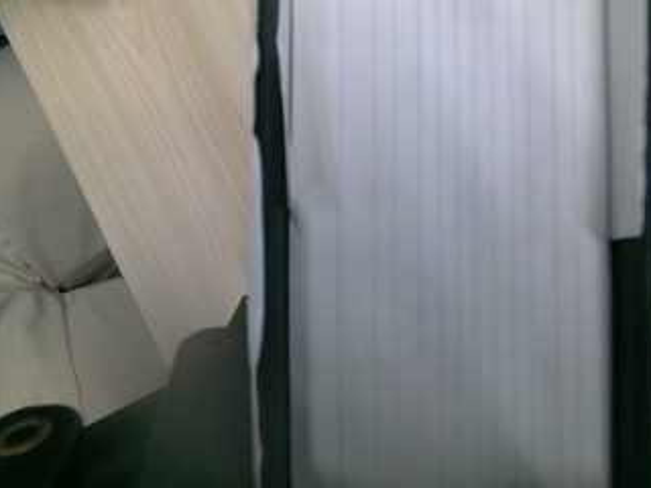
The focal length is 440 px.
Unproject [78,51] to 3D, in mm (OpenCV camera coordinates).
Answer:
(-150, -118, 281)

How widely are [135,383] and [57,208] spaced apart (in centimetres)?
15.3

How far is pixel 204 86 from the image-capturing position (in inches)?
10.89

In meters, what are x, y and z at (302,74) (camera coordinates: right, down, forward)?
(-0.003, -0.022, 0.057)

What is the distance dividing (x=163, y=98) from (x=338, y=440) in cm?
26.7

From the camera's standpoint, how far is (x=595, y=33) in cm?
5.4

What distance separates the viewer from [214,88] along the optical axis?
27.6 cm

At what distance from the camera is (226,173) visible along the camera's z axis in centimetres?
27.6

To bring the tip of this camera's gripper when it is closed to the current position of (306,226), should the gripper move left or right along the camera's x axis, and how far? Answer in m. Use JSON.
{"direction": "left", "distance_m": 0.020}

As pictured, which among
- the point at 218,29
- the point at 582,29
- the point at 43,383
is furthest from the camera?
the point at 43,383

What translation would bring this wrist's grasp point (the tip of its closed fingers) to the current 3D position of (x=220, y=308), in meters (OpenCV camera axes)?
(-0.081, 0.033, 0.165)

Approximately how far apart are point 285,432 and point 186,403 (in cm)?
1.5

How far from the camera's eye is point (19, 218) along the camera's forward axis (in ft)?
1.177

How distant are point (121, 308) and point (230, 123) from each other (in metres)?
0.198

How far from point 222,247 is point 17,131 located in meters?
0.199

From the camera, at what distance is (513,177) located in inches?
2.21

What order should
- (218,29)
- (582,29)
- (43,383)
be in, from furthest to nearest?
(43,383), (218,29), (582,29)

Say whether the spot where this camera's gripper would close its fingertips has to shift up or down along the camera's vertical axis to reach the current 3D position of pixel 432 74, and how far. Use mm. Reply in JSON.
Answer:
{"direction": "up", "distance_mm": 28}

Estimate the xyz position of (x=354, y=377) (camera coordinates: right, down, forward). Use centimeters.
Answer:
(0.4, 1.8, 5.9)

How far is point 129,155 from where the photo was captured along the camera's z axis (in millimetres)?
280

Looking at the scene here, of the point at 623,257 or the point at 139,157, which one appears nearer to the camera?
the point at 623,257

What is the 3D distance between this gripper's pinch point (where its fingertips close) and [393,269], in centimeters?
5.4

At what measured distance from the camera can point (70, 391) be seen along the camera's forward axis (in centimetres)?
34.0

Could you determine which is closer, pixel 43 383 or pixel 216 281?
pixel 216 281

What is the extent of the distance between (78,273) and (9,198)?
0.085 meters

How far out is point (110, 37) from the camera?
0.918 feet
